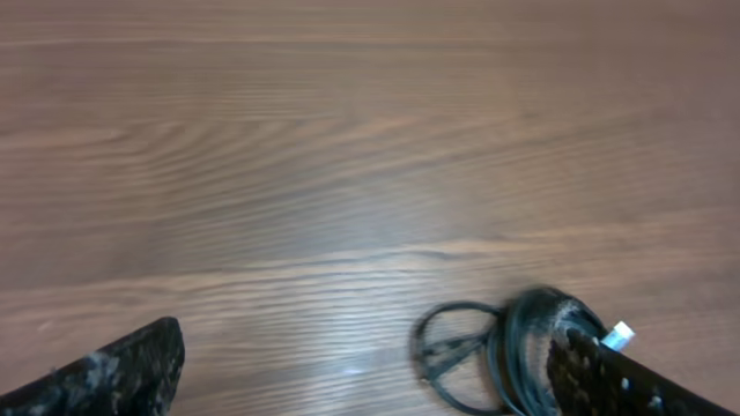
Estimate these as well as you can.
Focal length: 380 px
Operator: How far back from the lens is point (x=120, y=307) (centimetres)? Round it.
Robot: 24
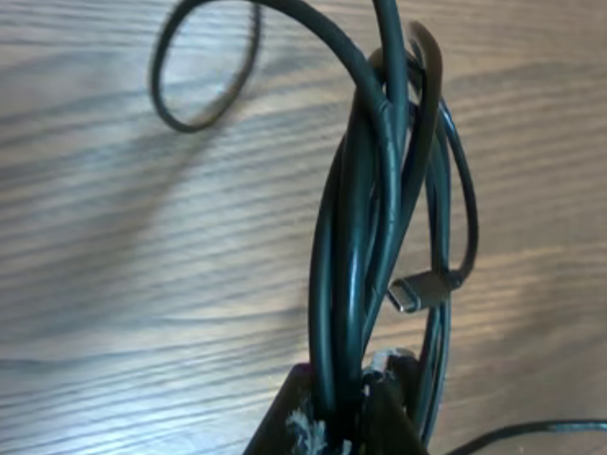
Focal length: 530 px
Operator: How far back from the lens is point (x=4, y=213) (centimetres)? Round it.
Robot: 23
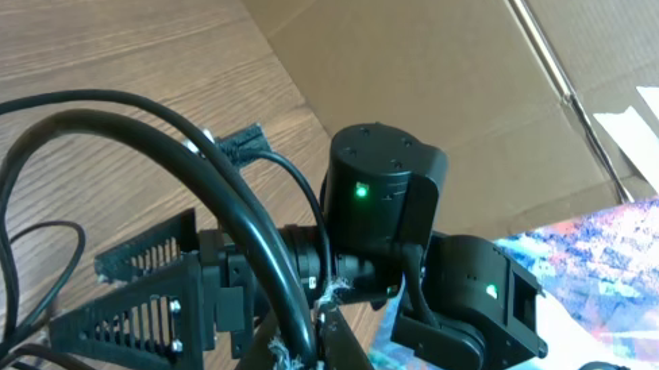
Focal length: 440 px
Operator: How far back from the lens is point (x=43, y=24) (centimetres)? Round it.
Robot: 54
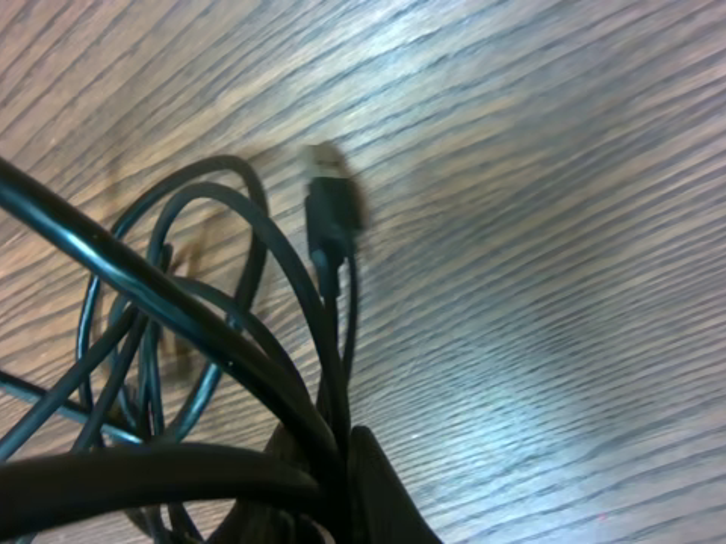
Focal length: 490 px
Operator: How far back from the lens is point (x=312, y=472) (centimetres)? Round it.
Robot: 8
